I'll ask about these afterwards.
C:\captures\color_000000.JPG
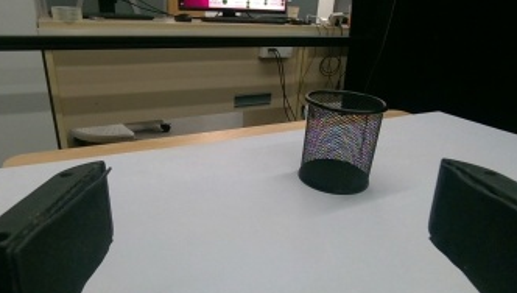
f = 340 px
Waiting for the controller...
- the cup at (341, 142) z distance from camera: 36.3 centimetres
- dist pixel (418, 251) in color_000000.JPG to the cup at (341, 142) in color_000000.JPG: 12.5 centimetres
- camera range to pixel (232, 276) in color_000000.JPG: 25.4 centimetres
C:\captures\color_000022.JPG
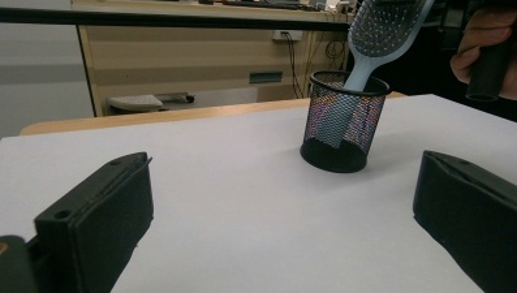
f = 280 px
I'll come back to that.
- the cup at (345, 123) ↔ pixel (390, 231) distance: 11.5 centimetres
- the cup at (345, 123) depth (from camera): 30.3 centimetres
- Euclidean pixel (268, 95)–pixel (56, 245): 187.8 centimetres
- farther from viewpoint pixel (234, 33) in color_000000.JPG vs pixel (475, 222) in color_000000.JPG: pixel (234, 33) in color_000000.JPG
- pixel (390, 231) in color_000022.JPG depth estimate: 25.2 centimetres
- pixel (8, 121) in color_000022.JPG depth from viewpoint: 113.5 centimetres
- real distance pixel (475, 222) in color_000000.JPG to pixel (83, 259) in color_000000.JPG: 8.9 centimetres
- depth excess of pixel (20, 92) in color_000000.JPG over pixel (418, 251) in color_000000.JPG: 88.1 centimetres
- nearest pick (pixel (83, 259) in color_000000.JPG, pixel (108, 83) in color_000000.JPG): pixel (83, 259) in color_000000.JPG
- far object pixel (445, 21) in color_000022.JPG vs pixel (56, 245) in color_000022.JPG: pixel (445, 21) in color_000022.JPG
